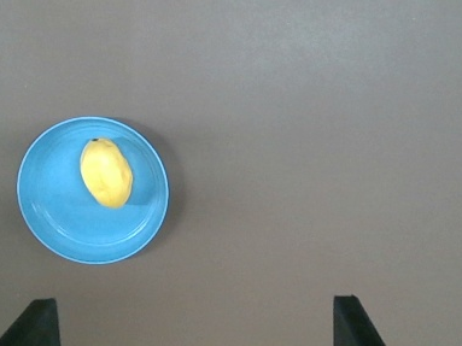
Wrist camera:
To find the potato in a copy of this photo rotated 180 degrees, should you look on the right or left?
right
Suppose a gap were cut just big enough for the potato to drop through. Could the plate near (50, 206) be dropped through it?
no
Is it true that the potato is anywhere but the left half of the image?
no
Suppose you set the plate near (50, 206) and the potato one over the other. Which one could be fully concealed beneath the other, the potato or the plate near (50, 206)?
the potato
